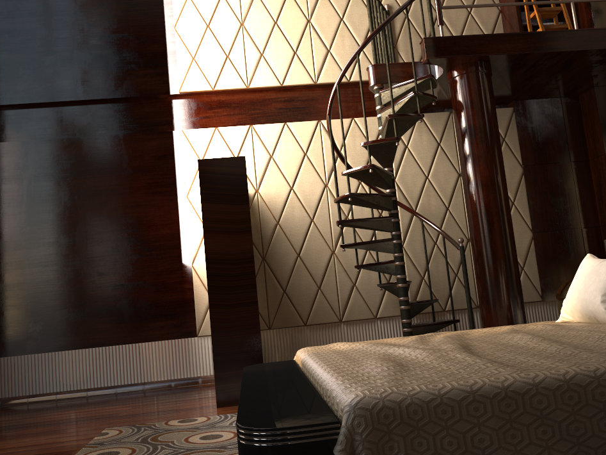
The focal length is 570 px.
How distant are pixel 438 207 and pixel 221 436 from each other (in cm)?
305

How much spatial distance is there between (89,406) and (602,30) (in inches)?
182

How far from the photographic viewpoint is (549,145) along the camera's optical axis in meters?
5.17

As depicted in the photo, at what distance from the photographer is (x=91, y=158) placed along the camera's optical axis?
4818 millimetres

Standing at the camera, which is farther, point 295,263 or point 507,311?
point 295,263

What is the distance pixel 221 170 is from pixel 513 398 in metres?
2.67

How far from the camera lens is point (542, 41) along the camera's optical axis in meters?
4.15

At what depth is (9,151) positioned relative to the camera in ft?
15.6

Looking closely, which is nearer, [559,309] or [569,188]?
[559,309]

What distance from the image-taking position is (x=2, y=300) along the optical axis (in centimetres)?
460

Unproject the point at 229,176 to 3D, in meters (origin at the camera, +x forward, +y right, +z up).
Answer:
(3.64, -0.47, 0.33)

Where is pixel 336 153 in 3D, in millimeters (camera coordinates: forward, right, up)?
(4683, 274, 610)

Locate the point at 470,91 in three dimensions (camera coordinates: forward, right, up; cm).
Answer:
(418, 123, 100)

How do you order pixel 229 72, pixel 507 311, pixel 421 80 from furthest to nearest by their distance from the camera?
pixel 229 72, pixel 421 80, pixel 507 311

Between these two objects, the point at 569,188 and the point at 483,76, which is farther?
the point at 569,188

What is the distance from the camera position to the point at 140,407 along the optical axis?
3.74 metres

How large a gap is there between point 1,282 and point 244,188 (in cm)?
241

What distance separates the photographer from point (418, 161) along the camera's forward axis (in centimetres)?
504

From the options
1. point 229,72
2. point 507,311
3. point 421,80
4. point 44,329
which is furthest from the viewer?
point 229,72

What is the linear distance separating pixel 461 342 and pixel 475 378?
30.2 inches

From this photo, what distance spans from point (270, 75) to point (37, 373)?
124 inches

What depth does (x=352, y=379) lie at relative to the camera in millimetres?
1509

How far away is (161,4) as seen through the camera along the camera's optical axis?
16.6ft
